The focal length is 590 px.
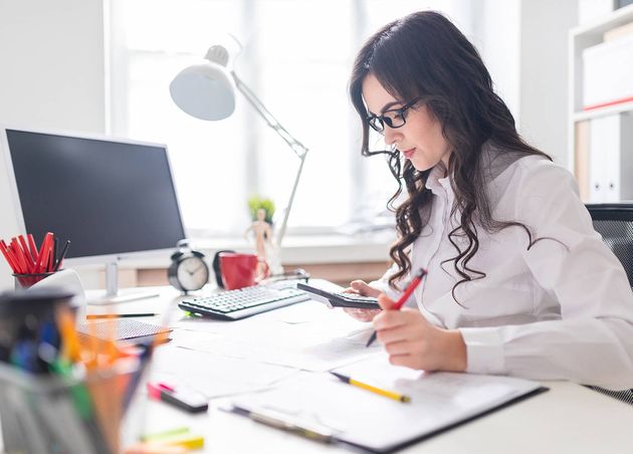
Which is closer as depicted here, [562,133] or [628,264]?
[628,264]

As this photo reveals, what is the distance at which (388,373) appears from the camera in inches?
29.6

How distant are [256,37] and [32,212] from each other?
1696mm

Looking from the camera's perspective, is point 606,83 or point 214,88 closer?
point 214,88

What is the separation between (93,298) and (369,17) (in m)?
1.98

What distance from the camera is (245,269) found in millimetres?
1561

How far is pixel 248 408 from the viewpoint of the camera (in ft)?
2.05

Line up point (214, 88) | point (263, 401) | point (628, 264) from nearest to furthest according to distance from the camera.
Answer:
point (263, 401) → point (628, 264) → point (214, 88)

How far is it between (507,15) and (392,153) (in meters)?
1.87

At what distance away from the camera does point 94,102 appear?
2.24 metres

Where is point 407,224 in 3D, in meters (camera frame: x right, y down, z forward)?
(0.21, -0.01, 1.34)

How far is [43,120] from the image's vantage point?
7.16 feet

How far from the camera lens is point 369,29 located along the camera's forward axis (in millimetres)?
2848

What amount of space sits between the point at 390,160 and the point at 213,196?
143 cm

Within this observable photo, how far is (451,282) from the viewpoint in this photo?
112 centimetres

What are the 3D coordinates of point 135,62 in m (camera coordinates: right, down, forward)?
(-0.80, -0.72, 2.57)

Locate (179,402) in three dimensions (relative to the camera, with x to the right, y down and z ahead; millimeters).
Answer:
(-151, 193, 646)

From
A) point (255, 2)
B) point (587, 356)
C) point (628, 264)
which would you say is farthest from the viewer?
point (255, 2)

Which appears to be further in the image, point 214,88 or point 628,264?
point 214,88

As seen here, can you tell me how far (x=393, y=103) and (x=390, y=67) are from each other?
0.07 metres

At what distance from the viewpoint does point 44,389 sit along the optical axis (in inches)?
13.6

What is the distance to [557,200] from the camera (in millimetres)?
937

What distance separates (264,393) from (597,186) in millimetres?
1953
